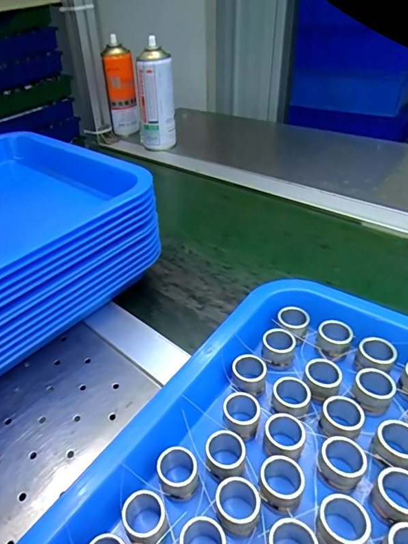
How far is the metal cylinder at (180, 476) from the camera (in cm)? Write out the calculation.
Edges: (178, 446), (178, 499)
Real span ≈ 3.3 cm
Span in pixels = 499 - 446 = 53 px
Focal length ≈ 390 px
Distance = focal length × real span / span in pixels = 390 × 3.3 / 53 = 24.3 cm
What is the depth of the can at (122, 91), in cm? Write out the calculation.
Edges: (112, 32), (129, 135)
Real span ≈ 20.8 cm
Span in pixels = √((129 - 112)² + (135 - 32)²) = 104 px
Distance = focal length × real span / span in pixels = 390 × 20.8 / 104 = 78.0 cm
